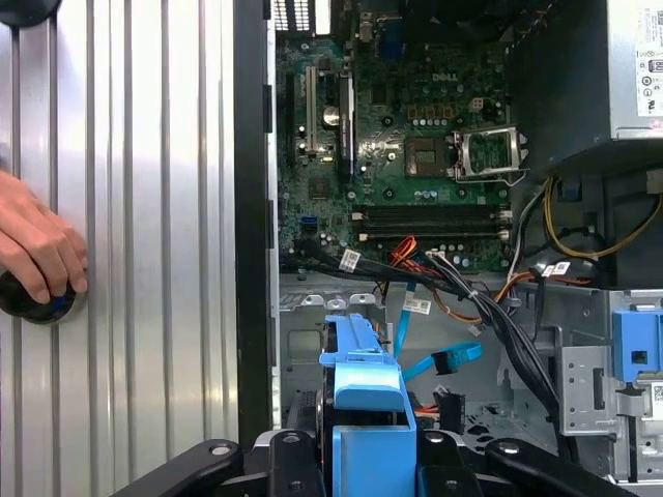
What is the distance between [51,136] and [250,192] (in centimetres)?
31.4

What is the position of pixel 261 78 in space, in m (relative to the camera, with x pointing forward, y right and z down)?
(0.263, -0.043, -0.112)

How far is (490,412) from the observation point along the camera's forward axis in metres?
0.423

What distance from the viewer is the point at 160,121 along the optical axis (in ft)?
1.437

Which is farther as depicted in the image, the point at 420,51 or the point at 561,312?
the point at 420,51

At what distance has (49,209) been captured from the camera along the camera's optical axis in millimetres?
407

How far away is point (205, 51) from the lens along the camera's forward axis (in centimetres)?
44.3

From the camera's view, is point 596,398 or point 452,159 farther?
point 452,159

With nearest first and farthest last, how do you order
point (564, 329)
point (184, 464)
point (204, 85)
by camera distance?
point (184, 464)
point (564, 329)
point (204, 85)

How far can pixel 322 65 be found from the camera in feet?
1.382

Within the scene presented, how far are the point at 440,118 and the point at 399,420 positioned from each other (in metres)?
0.374

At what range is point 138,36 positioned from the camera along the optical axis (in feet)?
1.442

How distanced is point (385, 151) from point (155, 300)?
287 millimetres

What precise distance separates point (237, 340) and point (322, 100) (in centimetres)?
26.7

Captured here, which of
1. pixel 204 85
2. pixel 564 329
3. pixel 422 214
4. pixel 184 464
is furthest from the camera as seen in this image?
pixel 204 85

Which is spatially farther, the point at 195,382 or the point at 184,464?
the point at 195,382

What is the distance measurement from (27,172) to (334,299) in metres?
0.378

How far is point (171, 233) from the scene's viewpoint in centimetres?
43.5

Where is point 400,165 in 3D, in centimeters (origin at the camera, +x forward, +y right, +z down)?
(42.3, 7.3, -9.0)

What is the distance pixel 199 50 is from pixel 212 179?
14.3 centimetres

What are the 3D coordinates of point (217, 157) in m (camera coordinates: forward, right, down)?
(0.440, -0.120, -0.102)

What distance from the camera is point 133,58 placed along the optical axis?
0.439 metres

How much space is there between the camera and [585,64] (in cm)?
31.2
